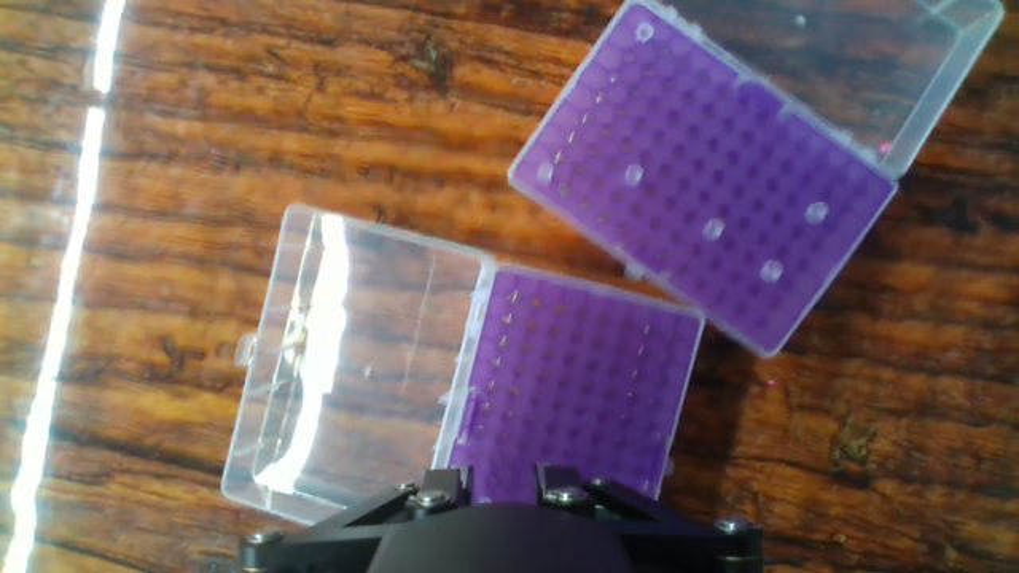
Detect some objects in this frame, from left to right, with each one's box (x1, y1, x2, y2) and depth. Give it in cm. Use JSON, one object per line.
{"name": "purple pipette tip box", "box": [449, 267, 704, 503], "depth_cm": 27.1}
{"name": "purple pipette tip box", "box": [510, 0, 896, 357], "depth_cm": 26.7}

